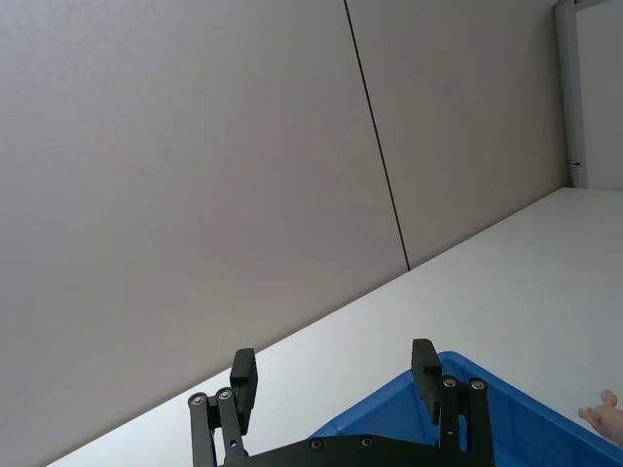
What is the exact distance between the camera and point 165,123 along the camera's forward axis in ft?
1.52

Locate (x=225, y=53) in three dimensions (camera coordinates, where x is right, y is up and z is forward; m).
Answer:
(-0.111, 0.220, 0.481)

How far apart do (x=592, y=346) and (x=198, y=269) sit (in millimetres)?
459

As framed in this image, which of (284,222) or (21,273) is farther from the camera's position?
(284,222)

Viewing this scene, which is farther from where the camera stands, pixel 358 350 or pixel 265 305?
pixel 265 305

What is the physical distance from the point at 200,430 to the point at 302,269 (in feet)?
1.43

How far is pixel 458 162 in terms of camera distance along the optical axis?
674mm

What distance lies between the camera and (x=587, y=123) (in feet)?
2.31

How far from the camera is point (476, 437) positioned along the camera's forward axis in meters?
0.13

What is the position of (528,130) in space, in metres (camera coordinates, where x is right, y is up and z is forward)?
(0.413, 0.186, 0.732)

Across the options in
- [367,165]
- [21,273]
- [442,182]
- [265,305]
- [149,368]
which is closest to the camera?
[21,273]

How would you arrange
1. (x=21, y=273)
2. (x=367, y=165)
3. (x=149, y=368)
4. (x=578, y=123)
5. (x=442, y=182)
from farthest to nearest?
(x=578, y=123), (x=442, y=182), (x=367, y=165), (x=149, y=368), (x=21, y=273)

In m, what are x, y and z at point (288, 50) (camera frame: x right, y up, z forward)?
(-0.033, 0.240, 0.515)

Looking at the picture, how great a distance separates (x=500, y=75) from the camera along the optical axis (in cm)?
67.6

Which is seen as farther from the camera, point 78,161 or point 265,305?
point 265,305

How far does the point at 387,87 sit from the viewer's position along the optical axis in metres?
0.59

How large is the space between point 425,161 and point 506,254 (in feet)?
0.66

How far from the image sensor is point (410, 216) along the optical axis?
2.122 feet

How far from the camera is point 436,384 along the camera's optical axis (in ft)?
0.51

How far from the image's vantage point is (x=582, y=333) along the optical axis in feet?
1.35

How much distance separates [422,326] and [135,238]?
381 millimetres

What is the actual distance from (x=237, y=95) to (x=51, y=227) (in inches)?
10.53

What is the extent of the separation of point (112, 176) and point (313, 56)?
1.007 feet
